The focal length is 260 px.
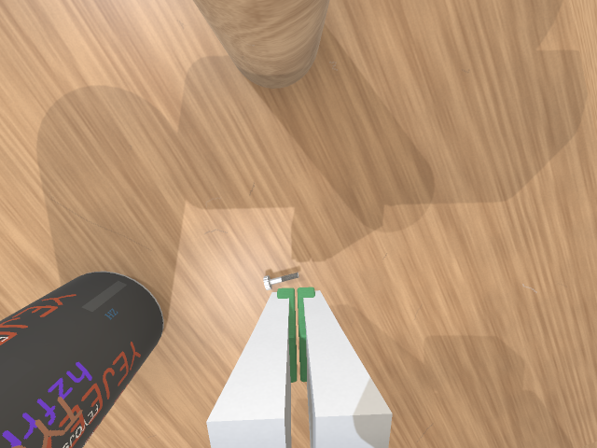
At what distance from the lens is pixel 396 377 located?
15.3 centimetres

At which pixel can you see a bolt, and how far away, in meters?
[278,280], 0.129 meters

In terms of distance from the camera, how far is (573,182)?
0.124m

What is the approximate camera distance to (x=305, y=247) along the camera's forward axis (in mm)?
130

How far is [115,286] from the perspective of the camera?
119 mm

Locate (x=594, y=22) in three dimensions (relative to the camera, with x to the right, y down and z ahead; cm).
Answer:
(94.7, -64.3, 82.8)

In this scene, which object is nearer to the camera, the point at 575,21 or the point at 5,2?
the point at 5,2

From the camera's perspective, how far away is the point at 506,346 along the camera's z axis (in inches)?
5.84

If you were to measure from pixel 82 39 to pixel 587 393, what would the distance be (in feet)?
1.062

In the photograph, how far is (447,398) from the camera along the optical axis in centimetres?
15.7

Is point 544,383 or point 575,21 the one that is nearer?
point 544,383

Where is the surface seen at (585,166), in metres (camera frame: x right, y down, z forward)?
(0.136, -0.027, 0.122)

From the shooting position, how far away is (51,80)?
0.357ft

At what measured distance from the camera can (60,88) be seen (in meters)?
0.110

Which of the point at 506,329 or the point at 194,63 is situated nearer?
the point at 194,63

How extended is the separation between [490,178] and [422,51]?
6.6 centimetres

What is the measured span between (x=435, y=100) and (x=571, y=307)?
0.452 ft

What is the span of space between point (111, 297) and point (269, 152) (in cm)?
9.4
